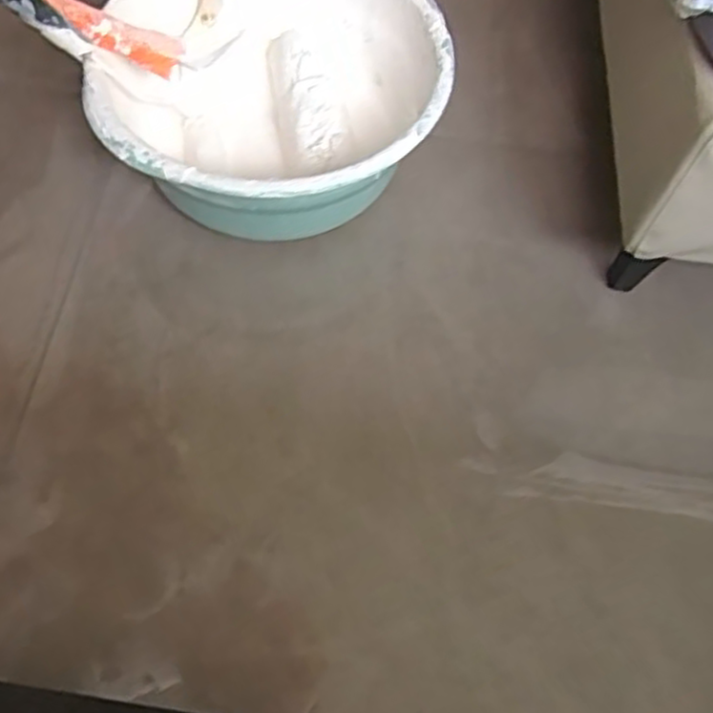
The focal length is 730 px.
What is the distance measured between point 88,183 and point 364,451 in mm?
424

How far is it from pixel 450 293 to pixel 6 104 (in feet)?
1.786

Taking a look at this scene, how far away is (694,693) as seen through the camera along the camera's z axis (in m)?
0.578

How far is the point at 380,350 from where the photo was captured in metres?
0.699

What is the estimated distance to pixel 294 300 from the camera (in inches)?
28.64

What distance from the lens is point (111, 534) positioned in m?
0.621

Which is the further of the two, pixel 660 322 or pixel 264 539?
pixel 660 322

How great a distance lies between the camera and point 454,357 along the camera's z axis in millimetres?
690

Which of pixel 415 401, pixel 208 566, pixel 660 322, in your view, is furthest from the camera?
pixel 660 322

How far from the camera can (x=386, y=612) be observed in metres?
0.581

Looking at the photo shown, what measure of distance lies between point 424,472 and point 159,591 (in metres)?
0.241

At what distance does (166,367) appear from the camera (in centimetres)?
68.5

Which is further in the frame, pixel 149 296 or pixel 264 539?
pixel 149 296

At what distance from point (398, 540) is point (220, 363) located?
233 millimetres

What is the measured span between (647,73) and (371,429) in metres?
0.389

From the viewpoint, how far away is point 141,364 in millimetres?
688

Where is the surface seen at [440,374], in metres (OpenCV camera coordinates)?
(0.077, 0.016, 0.681)

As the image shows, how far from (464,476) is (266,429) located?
17.7 centimetres

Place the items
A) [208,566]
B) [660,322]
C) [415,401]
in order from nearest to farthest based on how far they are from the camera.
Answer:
[208,566] → [415,401] → [660,322]

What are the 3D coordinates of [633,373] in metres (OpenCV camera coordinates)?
(0.278, 0.017, 0.753)

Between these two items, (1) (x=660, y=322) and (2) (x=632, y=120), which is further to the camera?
(1) (x=660, y=322)

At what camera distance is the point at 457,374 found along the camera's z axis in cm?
68.1

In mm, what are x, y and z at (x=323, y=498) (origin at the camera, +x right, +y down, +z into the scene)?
(-29, 119, 622)
